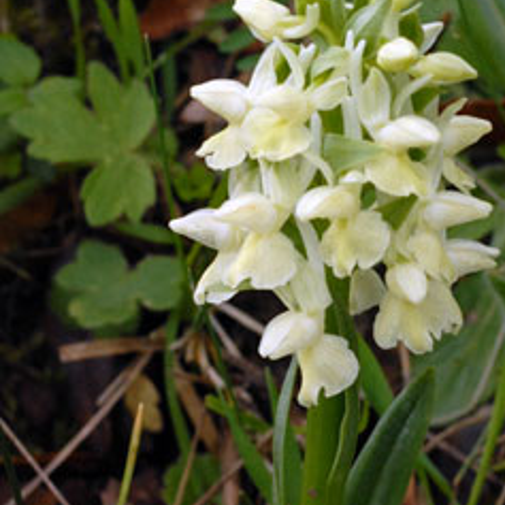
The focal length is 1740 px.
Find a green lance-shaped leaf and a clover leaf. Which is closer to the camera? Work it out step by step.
Green lance-shaped leaf: at (376, 503), depth ≈ 28.6 cm
Clover leaf: at (94, 139), depth ≈ 37.1 cm
Depths: 28.6 < 37.1
Closer: green lance-shaped leaf
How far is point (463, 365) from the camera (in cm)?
35.7
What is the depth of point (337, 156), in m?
0.235
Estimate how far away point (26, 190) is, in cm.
38.1
